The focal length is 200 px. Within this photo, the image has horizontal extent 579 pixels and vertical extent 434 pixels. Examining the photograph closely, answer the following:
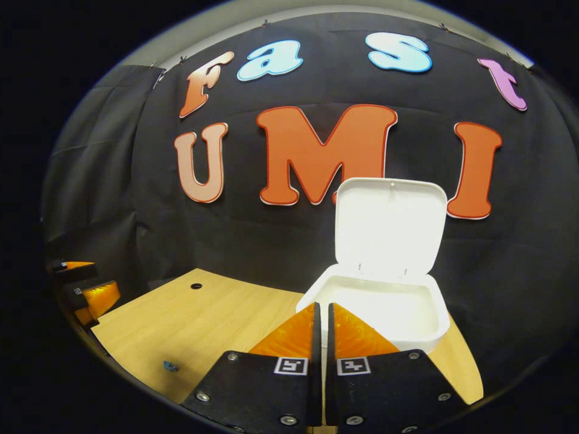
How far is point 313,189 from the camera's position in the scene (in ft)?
1.539

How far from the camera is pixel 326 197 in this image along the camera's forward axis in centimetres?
46.7

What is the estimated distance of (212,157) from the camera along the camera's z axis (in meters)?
0.549

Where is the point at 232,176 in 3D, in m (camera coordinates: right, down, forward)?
(-0.170, -0.134, 0.547)

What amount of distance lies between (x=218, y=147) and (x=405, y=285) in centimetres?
60.3

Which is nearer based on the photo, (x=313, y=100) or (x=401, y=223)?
(x=401, y=223)

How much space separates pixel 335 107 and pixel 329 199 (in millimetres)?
257

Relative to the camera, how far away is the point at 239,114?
468mm

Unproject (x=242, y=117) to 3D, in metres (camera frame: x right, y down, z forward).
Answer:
(-0.141, -0.308, 0.467)

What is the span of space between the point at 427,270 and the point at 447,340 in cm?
32.3

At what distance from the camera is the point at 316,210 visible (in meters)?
0.491

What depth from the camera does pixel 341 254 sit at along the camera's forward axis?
0.317m

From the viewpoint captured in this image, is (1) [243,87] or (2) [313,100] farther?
(1) [243,87]

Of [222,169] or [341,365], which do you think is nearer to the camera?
[341,365]

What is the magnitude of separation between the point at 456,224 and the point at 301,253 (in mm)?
447

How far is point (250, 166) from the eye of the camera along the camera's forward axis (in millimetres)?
512

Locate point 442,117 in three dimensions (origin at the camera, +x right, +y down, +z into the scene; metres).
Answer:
(0.339, -0.275, 0.289)

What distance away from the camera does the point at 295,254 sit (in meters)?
0.572

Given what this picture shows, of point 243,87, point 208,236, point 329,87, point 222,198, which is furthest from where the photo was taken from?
point 208,236

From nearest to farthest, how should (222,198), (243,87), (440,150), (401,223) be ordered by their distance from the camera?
(401,223), (440,150), (243,87), (222,198)

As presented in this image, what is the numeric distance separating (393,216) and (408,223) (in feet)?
0.090

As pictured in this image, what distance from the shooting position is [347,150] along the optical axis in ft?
1.315

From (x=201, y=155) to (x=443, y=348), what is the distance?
3.093 feet
